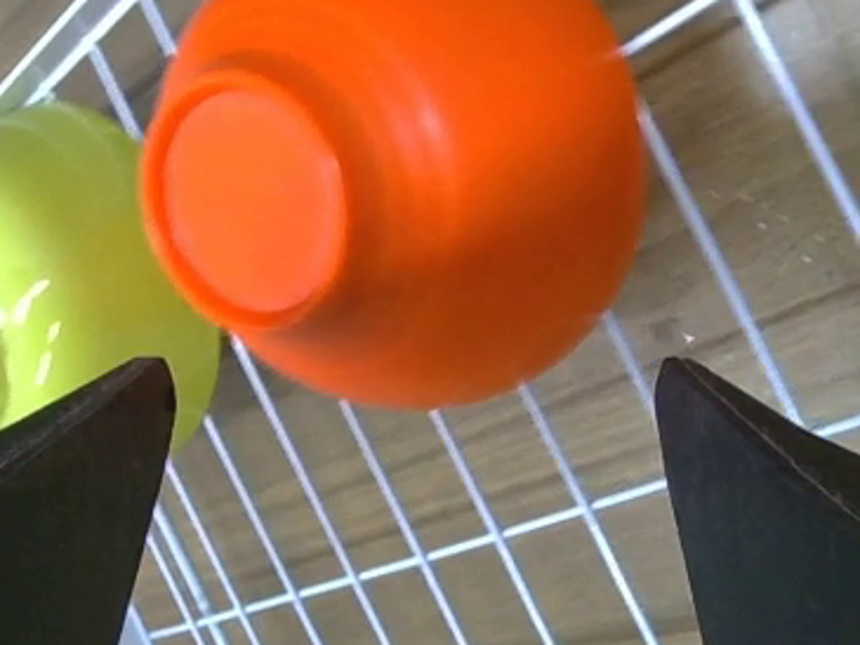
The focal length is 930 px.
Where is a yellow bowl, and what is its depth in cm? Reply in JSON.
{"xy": [12, 286], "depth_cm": 22.5}
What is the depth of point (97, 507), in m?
0.119
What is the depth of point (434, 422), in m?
0.285
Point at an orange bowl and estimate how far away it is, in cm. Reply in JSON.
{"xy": [394, 156], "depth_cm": 15.5}
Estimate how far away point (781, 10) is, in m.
0.206
